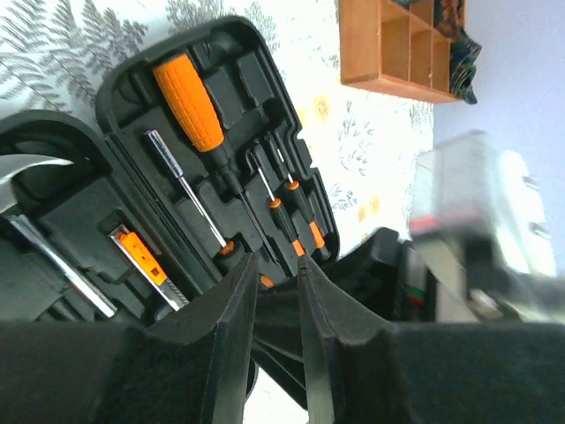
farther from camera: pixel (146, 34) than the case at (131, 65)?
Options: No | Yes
Yes
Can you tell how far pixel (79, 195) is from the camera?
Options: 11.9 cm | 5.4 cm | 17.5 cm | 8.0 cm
17.5 cm
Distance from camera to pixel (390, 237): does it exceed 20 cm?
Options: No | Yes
No
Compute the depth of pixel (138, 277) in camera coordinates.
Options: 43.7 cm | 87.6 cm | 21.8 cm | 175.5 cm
21.8 cm
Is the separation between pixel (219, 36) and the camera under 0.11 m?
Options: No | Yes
No
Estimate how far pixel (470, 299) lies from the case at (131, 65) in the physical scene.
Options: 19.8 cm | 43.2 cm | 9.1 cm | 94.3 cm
19.8 cm
